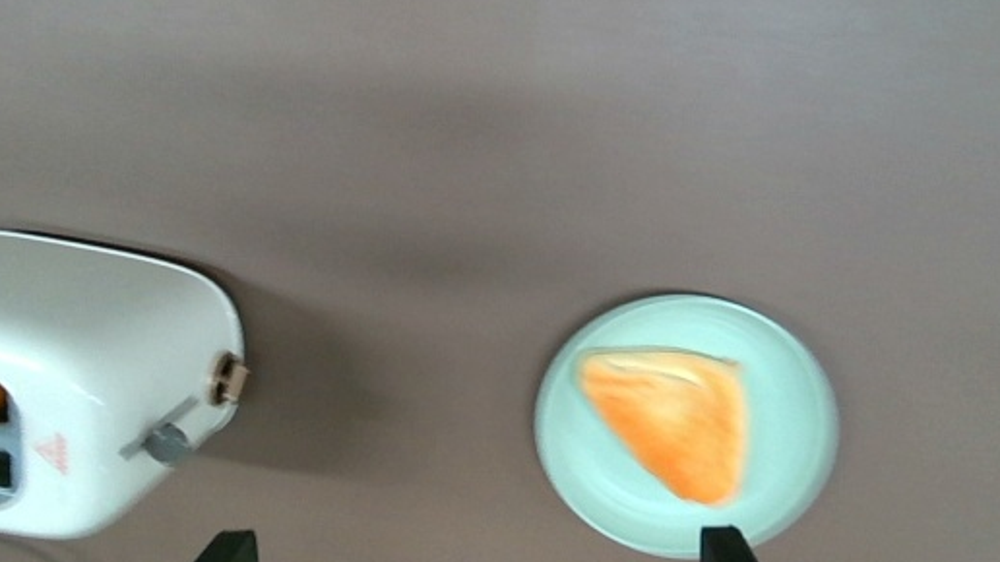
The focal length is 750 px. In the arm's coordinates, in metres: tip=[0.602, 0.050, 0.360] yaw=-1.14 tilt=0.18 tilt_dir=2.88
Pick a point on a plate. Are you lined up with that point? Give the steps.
Plate: pixel (574, 458)
Spot straight below the gripper: (584, 201)
Offset right in the picture ~ -0.007 m
Offset up in the picture ~ -0.188 m
Picture right, in the arm's axes = (cos(yaw), sin(yaw)) = (cos(-1.14), sin(-1.14)) = (0.418, -0.909)
Picture up, in the arm's axes = (-sin(yaw), cos(yaw)) = (0.909, 0.418)
Move = offset right * picture right + offset up * picture up = -0.007 * (0.418, -0.909) + (-0.188) * (0.909, 0.418) = (-0.174, -0.072) m
Goal = tip + move = (0.602, 0.050) + (-0.174, -0.072) = (0.428, -0.022) m
Distance to move = sqrt((-0.174)**2 + (-0.072)**2) = 0.188 m
Lined up (within 0.02 m)? 0.188 >= 0.02, so no
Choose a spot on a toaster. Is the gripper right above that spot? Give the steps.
Toaster: pixel (72, 361)
Spot straight below the gripper: (584, 201)
Offset right in the picture ~ -0.269 m
Offset up in the picture ~ -0.059 m
Picture right, in the arm's axes = (cos(yaw), sin(yaw)) = (cos(-1.14), sin(-1.14)) = (0.418, -0.909)
Picture up, in the arm's axes = (-sin(yaw), cos(yaw)) = (0.909, 0.418)
Move = offset right * picture right + offset up * picture up = -0.269 * (0.418, -0.909) + (-0.059) * (0.909, 0.418) = (-0.166, 0.220) m
Goal = tip + move = (0.602, 0.050) + (-0.166, 0.220) = (0.436, 0.270) m
Distance to move = sqrt((-0.166)**2 + 0.220**2) = 0.276 m
Lined up (within 0.02 m)? 0.276 >= 0.02, so no
